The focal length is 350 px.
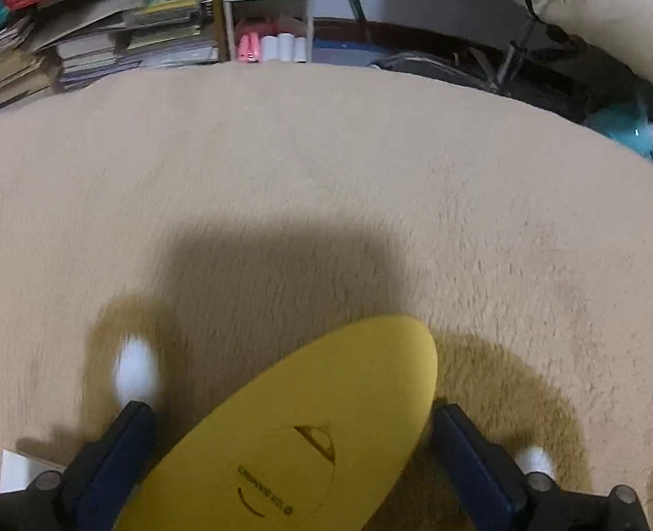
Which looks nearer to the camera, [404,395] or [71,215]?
[404,395]

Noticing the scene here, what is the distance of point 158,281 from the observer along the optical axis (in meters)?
0.122

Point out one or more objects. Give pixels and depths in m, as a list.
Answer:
- white sheet (25,467): 0.077 m

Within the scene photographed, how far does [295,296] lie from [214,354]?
3.5 centimetres

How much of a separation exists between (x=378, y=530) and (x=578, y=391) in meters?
0.102

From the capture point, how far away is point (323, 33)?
3.098ft

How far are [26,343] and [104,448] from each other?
0.074 metres

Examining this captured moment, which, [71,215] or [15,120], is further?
[15,120]

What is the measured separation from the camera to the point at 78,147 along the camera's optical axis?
0.501 feet

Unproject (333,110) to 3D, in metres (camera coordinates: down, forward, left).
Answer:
(-0.084, 0.179, -0.005)

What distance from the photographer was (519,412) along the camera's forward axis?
0.112 m

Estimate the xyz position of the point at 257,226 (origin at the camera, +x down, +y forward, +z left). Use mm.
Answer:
(-16, 138, 27)

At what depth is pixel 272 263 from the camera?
0.131 m

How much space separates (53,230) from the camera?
127 mm

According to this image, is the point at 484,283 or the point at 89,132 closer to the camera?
the point at 484,283

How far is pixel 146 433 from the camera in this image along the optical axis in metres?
0.089

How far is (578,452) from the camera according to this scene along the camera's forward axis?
0.105m

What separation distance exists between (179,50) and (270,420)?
90.7cm
